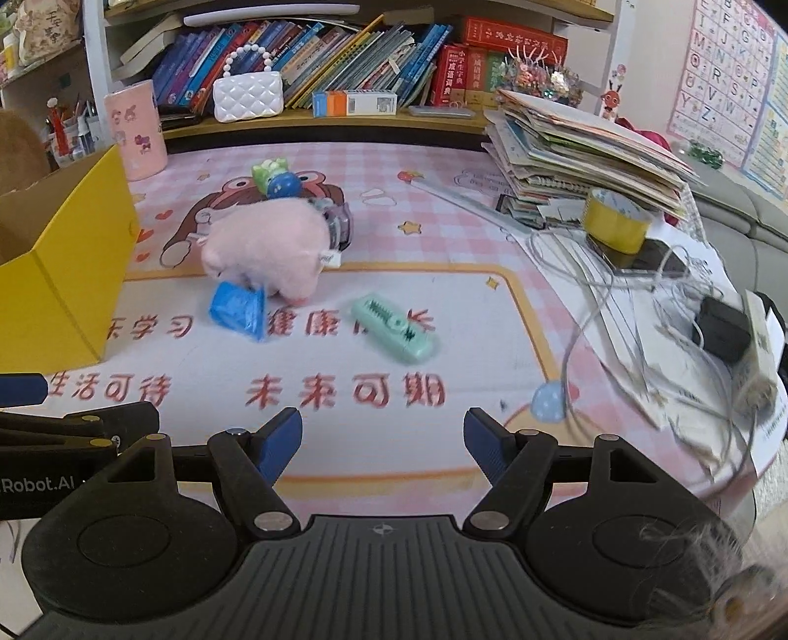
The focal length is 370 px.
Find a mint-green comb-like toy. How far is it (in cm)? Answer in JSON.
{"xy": [394, 330], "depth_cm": 26.9}
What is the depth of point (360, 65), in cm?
55.4
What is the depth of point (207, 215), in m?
0.40
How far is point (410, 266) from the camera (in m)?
0.35
